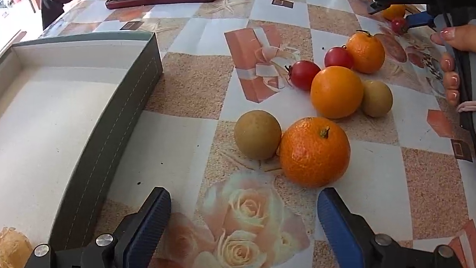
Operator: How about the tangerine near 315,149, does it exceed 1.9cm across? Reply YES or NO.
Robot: YES
